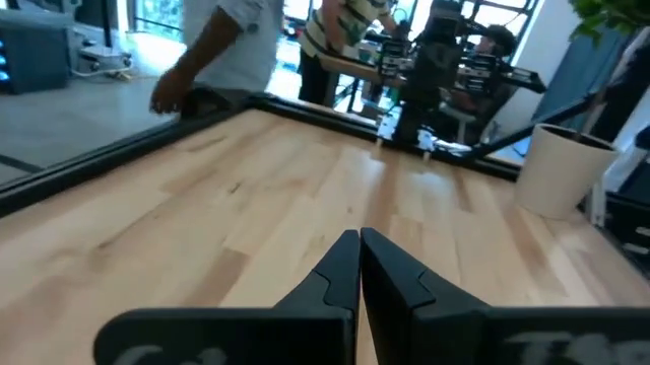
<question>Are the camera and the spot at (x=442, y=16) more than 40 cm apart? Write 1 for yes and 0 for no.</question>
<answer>1</answer>
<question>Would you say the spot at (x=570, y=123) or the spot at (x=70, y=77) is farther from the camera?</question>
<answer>My answer is the spot at (x=70, y=77).</answer>
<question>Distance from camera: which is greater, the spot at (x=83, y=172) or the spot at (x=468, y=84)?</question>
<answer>The spot at (x=468, y=84) is further away.</answer>
